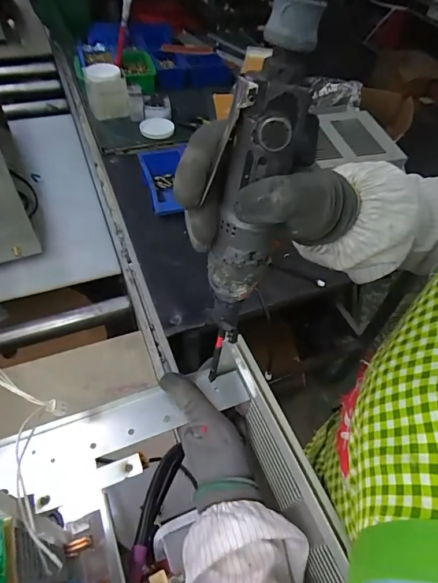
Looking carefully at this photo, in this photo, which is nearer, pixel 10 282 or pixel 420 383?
pixel 420 383

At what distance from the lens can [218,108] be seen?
125.6 centimetres

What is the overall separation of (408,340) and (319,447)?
26.6cm

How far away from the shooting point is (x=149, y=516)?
0.39m

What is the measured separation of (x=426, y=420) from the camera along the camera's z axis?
7.33 inches

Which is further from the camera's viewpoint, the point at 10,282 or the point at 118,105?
the point at 118,105

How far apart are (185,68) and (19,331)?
3.536ft

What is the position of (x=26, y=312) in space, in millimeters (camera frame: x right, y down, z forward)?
(-484, 53, 982)

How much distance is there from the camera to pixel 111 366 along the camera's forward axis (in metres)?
0.70

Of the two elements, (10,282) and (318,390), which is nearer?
(10,282)

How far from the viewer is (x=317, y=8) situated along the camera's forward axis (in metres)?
0.17

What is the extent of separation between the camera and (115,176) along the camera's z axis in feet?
3.48

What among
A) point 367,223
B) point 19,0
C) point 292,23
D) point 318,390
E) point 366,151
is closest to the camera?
point 292,23

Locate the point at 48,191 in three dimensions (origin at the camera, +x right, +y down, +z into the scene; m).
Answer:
(-0.431, -0.252, 0.983)

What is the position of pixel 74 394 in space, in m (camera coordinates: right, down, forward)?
(-0.244, 0.174, 0.658)

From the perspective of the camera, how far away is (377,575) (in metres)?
0.17

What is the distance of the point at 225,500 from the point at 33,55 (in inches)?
73.18

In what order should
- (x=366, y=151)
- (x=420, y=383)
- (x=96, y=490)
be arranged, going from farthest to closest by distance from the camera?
(x=366, y=151) > (x=96, y=490) > (x=420, y=383)

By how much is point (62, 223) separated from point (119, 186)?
20.1cm

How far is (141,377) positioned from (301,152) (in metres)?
0.55

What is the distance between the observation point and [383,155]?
3.489 feet

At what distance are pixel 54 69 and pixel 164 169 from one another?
868 millimetres

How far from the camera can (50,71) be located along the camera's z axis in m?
1.50
